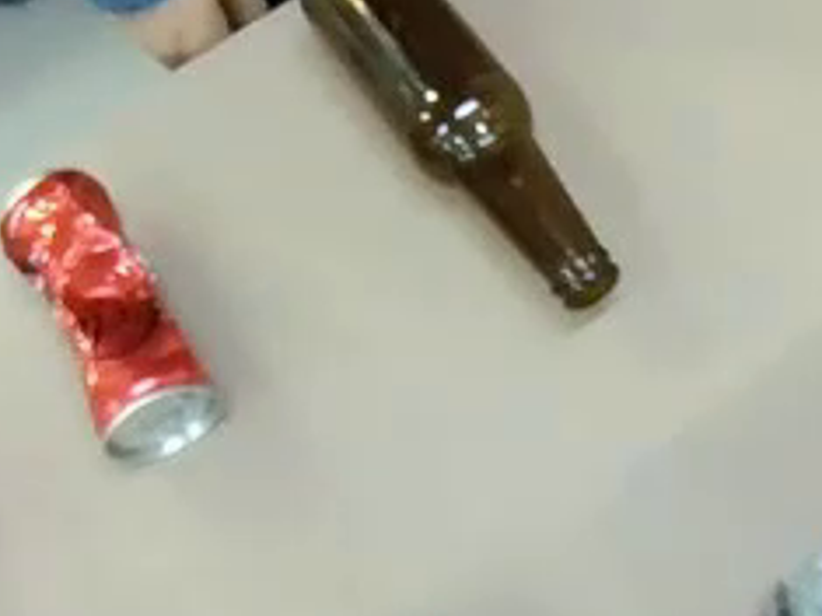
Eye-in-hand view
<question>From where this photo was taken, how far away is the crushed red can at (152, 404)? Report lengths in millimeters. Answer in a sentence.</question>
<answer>The distance between the lens and the crushed red can at (152, 404) is 493 mm.</answer>
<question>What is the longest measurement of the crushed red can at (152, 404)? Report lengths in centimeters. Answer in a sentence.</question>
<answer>The length of the crushed red can at (152, 404) is about 13.1 cm.</answer>
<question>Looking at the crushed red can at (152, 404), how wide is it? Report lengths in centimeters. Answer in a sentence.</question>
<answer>Edge to edge, the crushed red can at (152, 404) spans 4.0 cm.</answer>
